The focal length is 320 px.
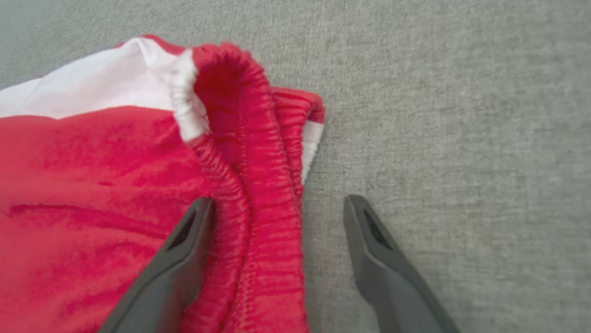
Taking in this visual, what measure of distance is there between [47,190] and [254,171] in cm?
7.6

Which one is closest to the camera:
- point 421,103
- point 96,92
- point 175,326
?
point 175,326

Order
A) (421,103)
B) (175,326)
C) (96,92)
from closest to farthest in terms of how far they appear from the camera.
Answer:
(175,326), (421,103), (96,92)

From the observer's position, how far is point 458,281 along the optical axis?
0.248 ft

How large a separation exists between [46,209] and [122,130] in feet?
0.137

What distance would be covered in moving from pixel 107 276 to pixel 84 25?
0.592ft

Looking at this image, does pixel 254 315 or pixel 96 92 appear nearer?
pixel 254 315

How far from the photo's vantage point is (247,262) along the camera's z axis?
9.1 cm

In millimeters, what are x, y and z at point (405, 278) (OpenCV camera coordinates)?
(24, 24, 71)

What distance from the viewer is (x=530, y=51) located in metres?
0.090

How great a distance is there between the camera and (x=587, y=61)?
0.084 meters

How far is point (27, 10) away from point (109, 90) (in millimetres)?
255

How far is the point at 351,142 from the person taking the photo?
3.86 inches

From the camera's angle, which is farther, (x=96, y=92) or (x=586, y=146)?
(x=96, y=92)

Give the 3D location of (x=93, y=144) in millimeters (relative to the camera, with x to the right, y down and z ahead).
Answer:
(-72, -8, 109)

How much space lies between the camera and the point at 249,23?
0.137 meters

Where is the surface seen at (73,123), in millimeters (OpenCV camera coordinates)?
(-81, -16, 112)

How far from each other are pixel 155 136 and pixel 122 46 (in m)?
0.038

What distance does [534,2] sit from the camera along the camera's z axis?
0.096 metres

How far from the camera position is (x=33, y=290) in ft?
0.331

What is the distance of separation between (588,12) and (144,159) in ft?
0.450

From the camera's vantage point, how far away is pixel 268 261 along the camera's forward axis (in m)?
0.089

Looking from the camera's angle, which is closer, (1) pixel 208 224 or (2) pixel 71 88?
(1) pixel 208 224
